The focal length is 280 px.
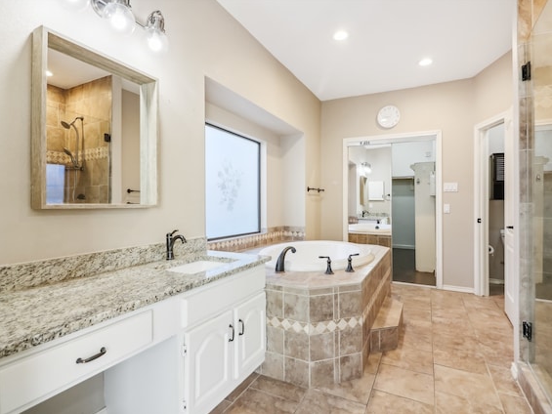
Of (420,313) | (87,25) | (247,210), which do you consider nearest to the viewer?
(87,25)

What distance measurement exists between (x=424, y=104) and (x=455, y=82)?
1.37 ft

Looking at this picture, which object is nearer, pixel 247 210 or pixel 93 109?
pixel 93 109

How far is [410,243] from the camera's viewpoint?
4.96 meters

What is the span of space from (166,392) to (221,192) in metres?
2.01

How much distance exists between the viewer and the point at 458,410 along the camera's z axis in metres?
1.54

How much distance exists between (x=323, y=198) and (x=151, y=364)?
339 centimetres

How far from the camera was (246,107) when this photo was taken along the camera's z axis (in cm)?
280

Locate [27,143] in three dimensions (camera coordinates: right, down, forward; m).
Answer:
(-1.00, -0.26, 1.15)

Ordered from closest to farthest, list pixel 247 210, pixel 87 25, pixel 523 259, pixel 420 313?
pixel 87 25 → pixel 523 259 → pixel 420 313 → pixel 247 210

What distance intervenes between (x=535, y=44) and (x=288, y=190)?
2.73 m

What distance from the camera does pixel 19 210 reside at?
3.70ft

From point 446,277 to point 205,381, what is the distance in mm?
3375

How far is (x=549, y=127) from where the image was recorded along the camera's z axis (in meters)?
1.65

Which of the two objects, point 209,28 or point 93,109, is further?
point 209,28

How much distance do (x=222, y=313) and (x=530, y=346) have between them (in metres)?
1.94

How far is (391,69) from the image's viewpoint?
325 cm

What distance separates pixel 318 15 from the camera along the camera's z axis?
2.31 meters

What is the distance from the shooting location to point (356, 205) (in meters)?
4.69

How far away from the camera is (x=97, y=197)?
1390 millimetres

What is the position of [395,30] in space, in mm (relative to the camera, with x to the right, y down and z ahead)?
(1082, -1599, 2526)

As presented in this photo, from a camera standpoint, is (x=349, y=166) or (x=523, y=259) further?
(x=349, y=166)

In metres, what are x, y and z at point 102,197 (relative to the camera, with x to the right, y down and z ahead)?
(-0.87, -0.05, 1.41)
